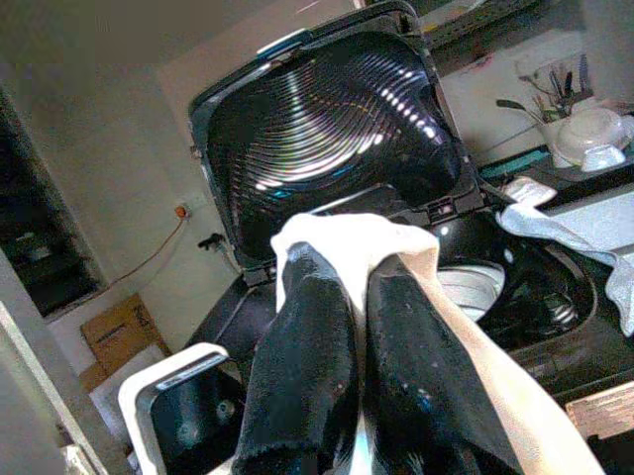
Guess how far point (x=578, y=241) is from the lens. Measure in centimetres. Approximately 46.1 cm
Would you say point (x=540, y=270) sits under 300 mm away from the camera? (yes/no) No
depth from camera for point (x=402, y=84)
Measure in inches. Approximately 28.2 in
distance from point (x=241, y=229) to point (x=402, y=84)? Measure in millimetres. Approximately 418 mm
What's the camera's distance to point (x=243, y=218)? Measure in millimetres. Approximately 813 mm
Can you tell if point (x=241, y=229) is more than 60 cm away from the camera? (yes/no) Yes
